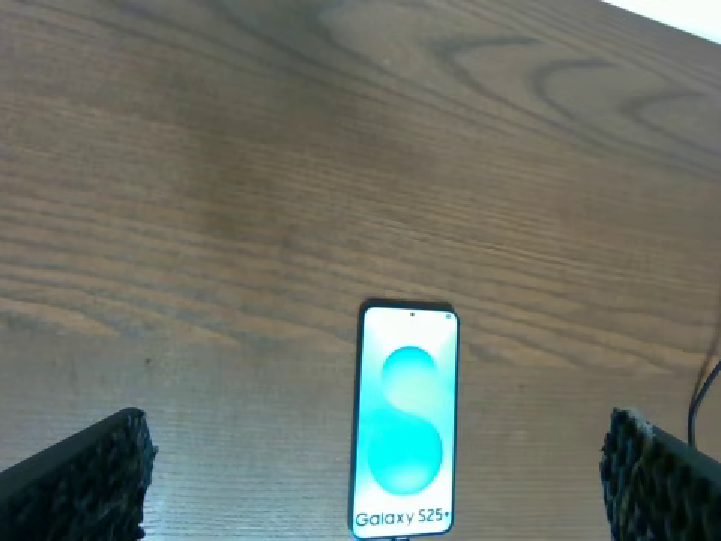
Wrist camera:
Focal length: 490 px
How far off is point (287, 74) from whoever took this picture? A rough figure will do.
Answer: 356mm
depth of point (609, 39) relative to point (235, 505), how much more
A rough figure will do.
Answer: 141mm
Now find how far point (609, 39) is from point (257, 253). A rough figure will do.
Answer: 389mm
